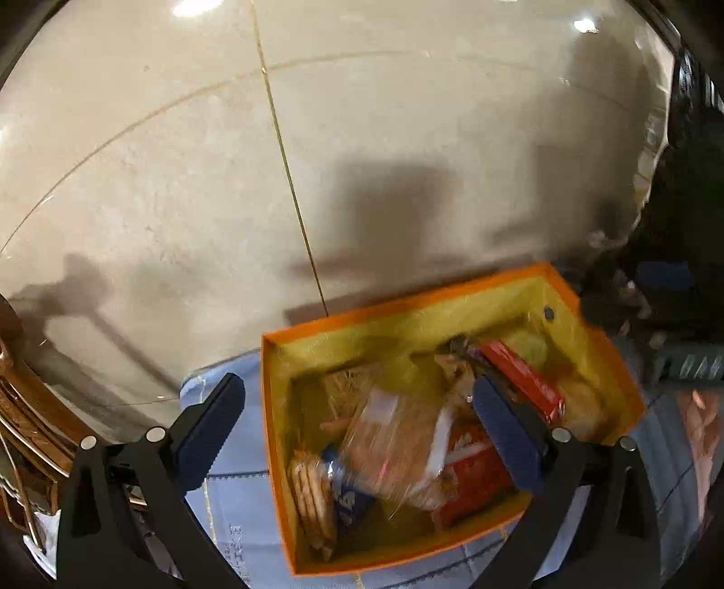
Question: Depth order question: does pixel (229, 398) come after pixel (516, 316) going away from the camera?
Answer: no

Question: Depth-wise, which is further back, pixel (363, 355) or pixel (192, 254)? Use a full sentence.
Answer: Of pixel (363, 355) and pixel (192, 254), the camera is farther from pixel (363, 355).

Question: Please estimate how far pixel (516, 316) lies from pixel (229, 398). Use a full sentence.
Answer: From pixel (516, 316) to pixel (229, 398) it is 32.4 centimetres.

